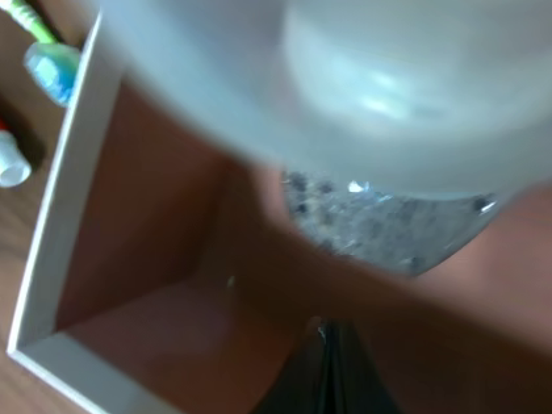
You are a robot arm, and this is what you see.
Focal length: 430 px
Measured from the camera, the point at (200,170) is 17.7 centimeters away.
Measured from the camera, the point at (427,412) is 17.3 centimeters away.
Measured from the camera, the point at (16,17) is 23.2 centimeters away.
